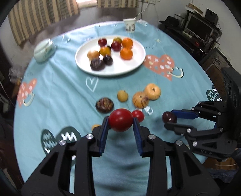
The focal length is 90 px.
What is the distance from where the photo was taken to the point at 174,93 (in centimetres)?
25.6

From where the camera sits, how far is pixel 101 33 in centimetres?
42.9

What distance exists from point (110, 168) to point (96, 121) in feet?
0.385

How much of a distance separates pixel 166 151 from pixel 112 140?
0.489 ft

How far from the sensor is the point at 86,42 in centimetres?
32.8

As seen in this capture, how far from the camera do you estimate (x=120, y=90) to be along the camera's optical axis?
25.4cm

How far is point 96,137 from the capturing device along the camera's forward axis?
82 millimetres

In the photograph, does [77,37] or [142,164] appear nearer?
[142,164]

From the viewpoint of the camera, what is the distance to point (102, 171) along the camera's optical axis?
5.85 inches

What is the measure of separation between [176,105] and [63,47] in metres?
0.567

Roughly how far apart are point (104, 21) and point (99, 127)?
3.948ft

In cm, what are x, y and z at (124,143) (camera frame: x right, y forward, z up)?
(1.0, 18.7, -10.7)

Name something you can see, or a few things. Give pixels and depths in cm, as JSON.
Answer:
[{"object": "red tomato", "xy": [121, 121], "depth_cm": 10.9}, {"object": "white plate", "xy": [135, 66], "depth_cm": 25.5}]

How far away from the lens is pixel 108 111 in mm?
215

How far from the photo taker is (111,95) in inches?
9.66

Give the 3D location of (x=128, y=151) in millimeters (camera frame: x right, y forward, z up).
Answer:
(17, 178, -123)

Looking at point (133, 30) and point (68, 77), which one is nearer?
point (68, 77)

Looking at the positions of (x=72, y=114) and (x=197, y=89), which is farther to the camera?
(x=197, y=89)
